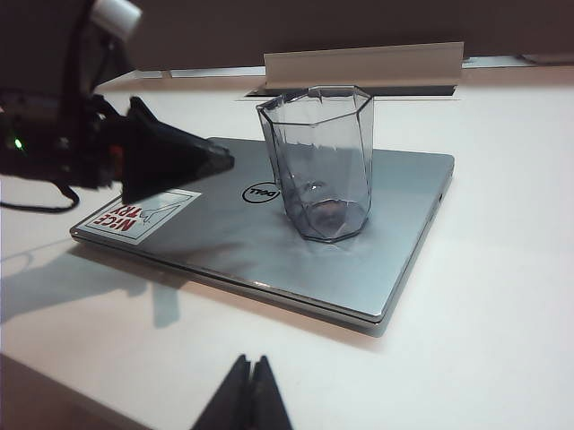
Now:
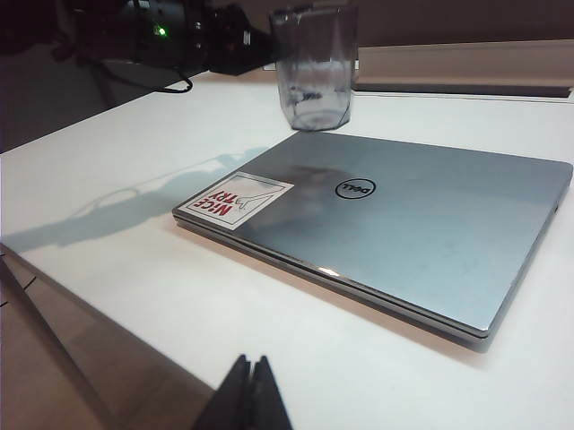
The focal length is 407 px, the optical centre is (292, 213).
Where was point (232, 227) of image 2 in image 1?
[136, 242]
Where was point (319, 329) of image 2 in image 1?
[227, 335]
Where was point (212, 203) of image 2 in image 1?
[114, 219]
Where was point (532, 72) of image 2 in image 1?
[422, 73]
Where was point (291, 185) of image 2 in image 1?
[199, 194]
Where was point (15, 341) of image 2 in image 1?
out of view
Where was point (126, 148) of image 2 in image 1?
hidden
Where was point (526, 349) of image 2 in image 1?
[416, 329]
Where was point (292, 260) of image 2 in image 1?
[199, 269]
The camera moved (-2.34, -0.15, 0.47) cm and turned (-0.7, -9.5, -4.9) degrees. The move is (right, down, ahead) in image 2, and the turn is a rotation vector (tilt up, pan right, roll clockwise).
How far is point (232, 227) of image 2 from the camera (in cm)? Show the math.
Same point in image 1: (136, 242)
Lens distortion: small
With the camera's turn undone = (136, 242) rotated by (0.7, 9.5, 4.9) degrees = (208, 226)
Parallax in x = 208 - 232 = -24 px
Pixels from centre = 208 - 292 = -84 px
Depth = (focal length * move right - pixels from centre * move ahead) / parallax = (407 * (-2.34) - (-84) * 0.47) / (-24) = (-952.38 - (-39.48)) / (-24) = -912.9 / (-24) = 38.0 cm
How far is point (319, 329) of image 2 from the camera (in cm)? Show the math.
Same point in image 1: (227, 335)
Lens distortion: small
With the camera's turn undone = (227, 335) rotated by (0.7, 9.5, 4.9) degrees = (285, 325)
Parallax in x = 285 - 319 = -34 px
Pixels from centre = 285 - 292 = -7 px
Depth = (focal length * move right - pixels from centre * move ahead) / parallax = (407 * (-2.34) - (-7) * 0.47) / (-34) = (-952.38 - (-3.29)) / (-34) = -949.09 / (-34) = 27.9 cm
